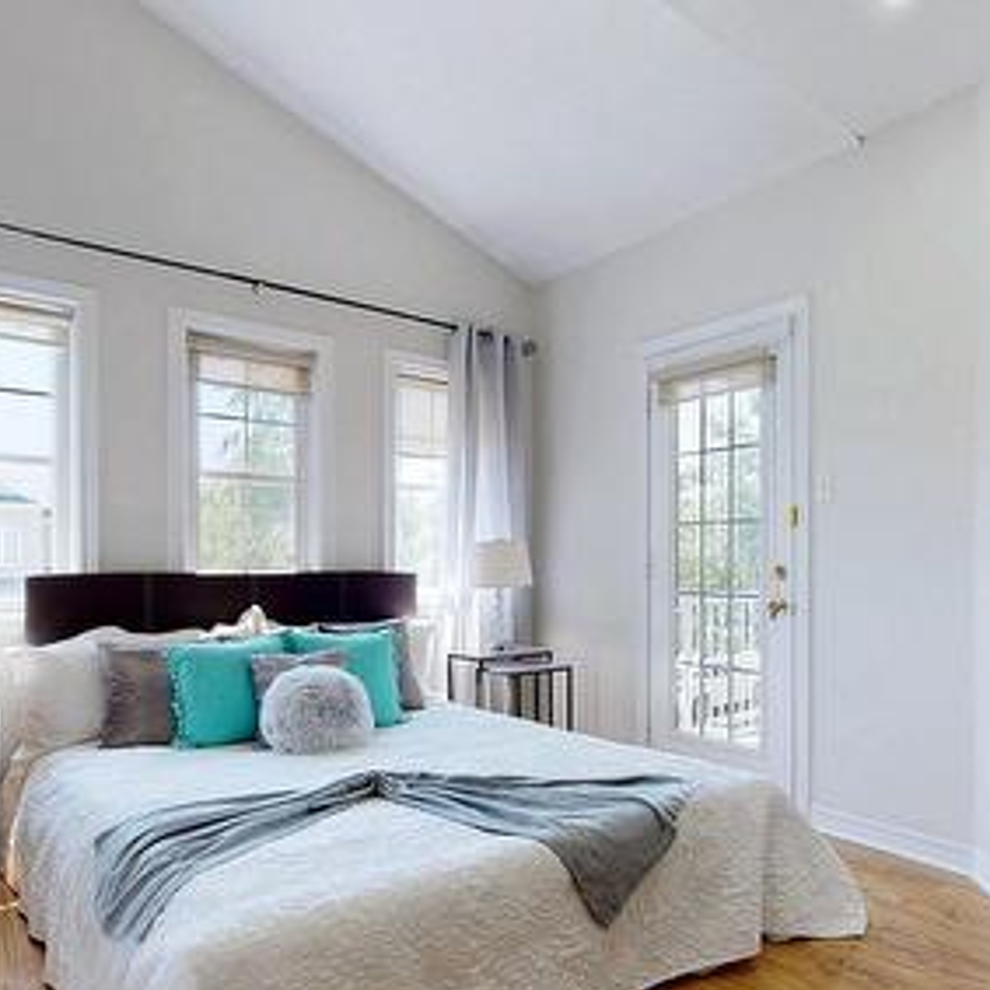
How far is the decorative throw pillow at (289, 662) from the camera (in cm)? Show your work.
Edges: (252, 693), (344, 657)
Real size ≈ 35.4 cm
Size in pixels = √((344 − 252)² + (693 − 657)²) = 99 px
Focal length ≈ 830 px
Distance from the camera = focal length × real size ÷ size in pixels = 830 × 35.4 ÷ 99 = 296.8 cm
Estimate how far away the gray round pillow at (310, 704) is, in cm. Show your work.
Edges: (259, 710), (372, 709)
Real size ≈ 37.3 cm
Size in pixels = √((372 − 259)² + (710 − 709)²) = 113 px
Distance from the camera = focal length × real size ÷ size in pixels = 830 × 37.3 ÷ 113 = 274.0 cm
